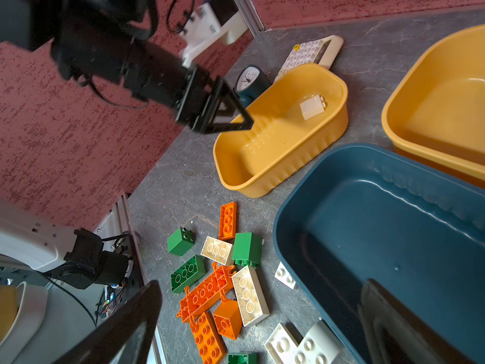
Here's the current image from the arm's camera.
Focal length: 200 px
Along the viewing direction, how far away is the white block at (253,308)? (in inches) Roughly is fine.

11 in

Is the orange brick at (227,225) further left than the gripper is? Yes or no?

yes

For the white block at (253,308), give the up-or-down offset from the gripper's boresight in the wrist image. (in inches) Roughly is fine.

7 in down

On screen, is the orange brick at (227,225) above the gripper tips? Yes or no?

yes

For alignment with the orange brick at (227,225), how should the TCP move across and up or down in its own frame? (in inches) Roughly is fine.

2 in left; 6 in down

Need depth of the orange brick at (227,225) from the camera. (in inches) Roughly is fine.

15 in

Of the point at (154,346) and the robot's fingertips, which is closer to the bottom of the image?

the point at (154,346)

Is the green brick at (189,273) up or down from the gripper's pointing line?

down

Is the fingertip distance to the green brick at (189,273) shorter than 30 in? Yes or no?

yes

